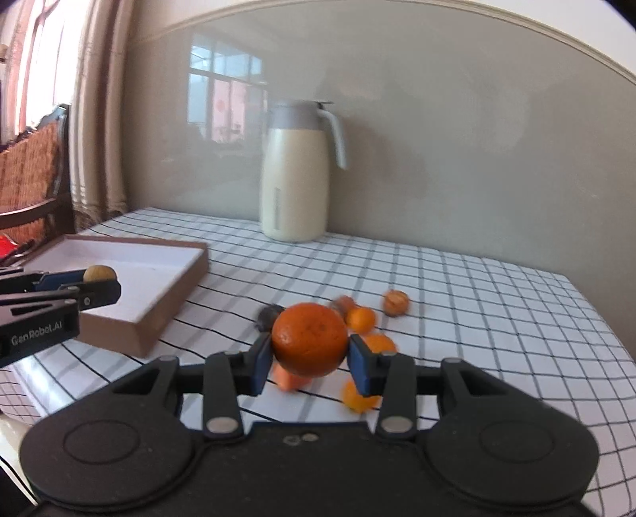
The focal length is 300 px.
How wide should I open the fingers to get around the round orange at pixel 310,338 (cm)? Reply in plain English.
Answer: Roughly 3.2 centimetres.
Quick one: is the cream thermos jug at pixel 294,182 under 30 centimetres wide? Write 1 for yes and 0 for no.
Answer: 1
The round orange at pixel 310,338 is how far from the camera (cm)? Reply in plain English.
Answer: That's 11.8 centimetres.
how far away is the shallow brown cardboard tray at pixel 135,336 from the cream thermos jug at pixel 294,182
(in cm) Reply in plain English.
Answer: Approximately 38.0 centimetres.
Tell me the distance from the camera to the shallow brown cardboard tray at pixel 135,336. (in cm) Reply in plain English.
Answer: Approximately 24.2 centimetres.
